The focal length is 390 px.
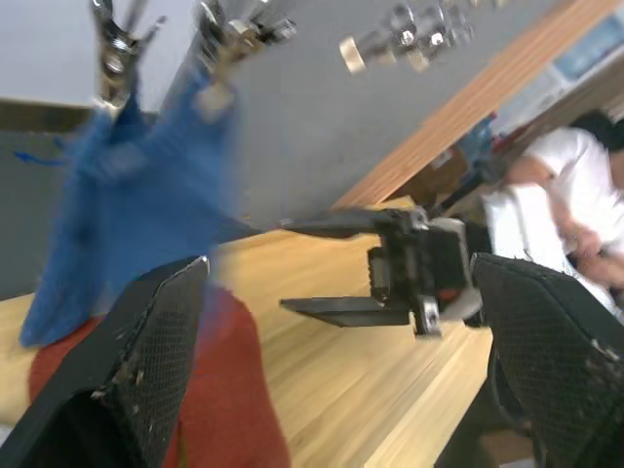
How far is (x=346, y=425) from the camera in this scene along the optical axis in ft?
1.146

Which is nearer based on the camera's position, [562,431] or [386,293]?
[562,431]

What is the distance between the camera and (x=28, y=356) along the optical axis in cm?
23.8

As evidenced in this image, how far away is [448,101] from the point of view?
0.517 m

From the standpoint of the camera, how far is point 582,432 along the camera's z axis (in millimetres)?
64

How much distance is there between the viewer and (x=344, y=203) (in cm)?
63.4

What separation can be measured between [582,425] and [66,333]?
278mm

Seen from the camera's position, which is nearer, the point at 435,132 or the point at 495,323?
the point at 495,323

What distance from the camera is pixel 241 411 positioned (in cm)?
29.3

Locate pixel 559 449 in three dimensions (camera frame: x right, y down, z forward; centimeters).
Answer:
(4.6, 4.0, 7.1)

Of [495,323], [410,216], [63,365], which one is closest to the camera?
[63,365]

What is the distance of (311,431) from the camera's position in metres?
0.326

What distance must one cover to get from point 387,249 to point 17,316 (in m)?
0.238

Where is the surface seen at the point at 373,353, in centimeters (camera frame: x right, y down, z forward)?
(6.7, 13.0, 41.5)

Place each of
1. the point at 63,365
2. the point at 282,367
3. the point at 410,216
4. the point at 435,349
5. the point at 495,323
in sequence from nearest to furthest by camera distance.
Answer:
the point at 63,365 → the point at 495,323 → the point at 410,216 → the point at 282,367 → the point at 435,349

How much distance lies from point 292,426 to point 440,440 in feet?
0.635

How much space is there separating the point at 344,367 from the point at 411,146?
331 mm

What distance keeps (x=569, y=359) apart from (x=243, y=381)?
0.281m

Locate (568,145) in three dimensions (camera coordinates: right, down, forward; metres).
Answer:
(0.764, -0.260, 1.131)

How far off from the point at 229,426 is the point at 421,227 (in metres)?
0.201

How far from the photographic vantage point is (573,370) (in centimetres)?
6.4

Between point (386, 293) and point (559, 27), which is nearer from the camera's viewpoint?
point (386, 293)

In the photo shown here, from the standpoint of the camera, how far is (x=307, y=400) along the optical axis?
0.339m
